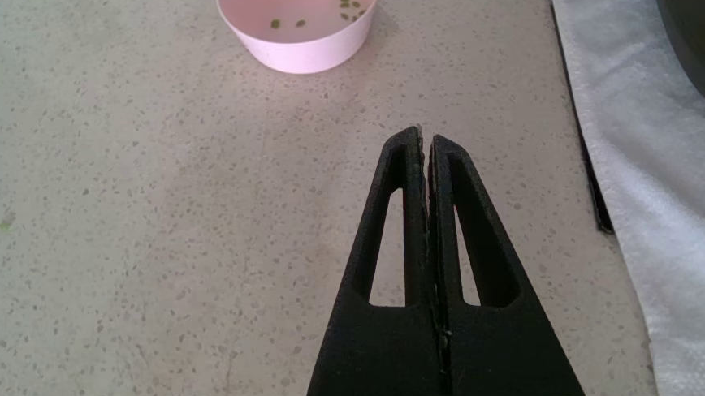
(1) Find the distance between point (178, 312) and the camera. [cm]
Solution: Maybe 30.1 cm.
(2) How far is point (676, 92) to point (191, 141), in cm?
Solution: Roughly 32.5 cm.
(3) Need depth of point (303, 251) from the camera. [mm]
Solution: I'd estimate 314 mm.
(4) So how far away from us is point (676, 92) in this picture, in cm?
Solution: About 34.5 cm.
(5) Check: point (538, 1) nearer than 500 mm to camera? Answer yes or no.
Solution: yes
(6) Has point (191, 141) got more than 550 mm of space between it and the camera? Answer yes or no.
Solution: no
